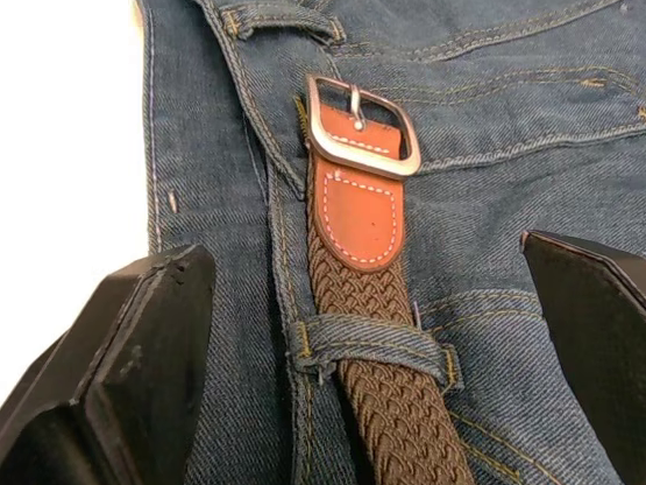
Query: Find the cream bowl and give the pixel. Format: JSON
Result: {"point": null}
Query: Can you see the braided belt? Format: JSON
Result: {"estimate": true}
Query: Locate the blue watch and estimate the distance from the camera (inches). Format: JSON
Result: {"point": null, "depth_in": null}
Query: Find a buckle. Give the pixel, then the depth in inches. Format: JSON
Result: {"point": [359, 129], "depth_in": 5.6}
